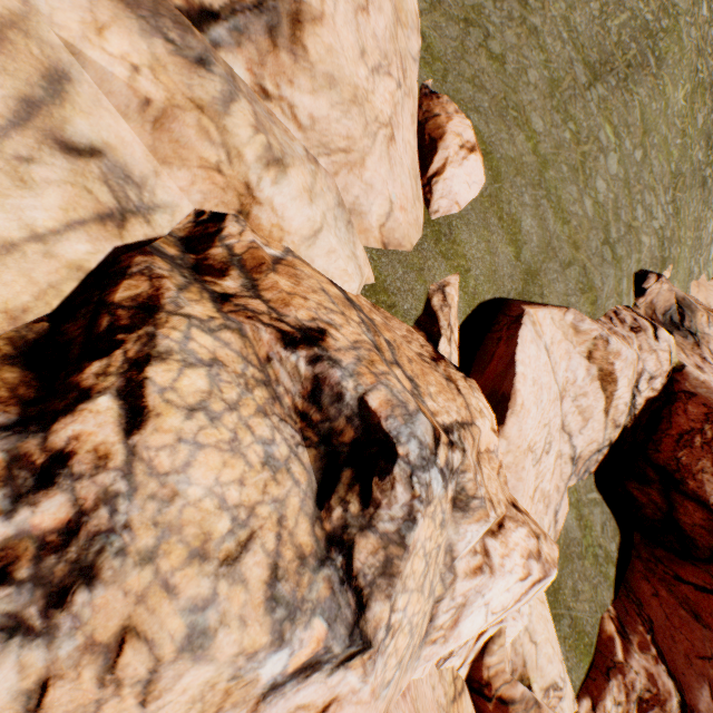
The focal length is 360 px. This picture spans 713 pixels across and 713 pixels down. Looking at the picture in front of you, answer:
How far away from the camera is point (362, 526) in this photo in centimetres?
357

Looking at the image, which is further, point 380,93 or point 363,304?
point 380,93

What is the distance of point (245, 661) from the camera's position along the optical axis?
2.38 m

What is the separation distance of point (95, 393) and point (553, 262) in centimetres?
1326

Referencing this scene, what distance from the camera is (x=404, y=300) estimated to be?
8406mm

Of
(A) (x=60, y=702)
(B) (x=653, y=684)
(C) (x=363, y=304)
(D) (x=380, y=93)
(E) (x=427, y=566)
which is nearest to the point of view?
(A) (x=60, y=702)

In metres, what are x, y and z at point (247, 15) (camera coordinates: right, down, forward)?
(-1.82, -5.72, 5.98)

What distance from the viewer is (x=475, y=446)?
5.79m

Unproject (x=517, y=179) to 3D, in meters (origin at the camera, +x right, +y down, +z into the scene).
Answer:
(5.32, -5.84, 11.78)

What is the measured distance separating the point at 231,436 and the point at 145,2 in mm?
5286

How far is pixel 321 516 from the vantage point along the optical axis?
3.46m

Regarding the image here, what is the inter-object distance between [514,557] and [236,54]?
9.40 metres

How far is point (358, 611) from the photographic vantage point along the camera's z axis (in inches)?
123

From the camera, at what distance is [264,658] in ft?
8.06

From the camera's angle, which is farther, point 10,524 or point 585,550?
point 585,550

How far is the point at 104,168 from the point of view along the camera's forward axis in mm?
4070

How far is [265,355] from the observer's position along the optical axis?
3785mm

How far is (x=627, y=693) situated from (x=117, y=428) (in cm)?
1579

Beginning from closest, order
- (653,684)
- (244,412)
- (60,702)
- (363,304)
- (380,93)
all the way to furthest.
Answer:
(60,702), (244,412), (363,304), (380,93), (653,684)

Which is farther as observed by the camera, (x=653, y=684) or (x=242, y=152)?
(x=653, y=684)

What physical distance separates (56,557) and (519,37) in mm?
19099

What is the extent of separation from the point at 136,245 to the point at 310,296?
216cm

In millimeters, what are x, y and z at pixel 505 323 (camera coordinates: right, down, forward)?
(4107, -907, 9844)
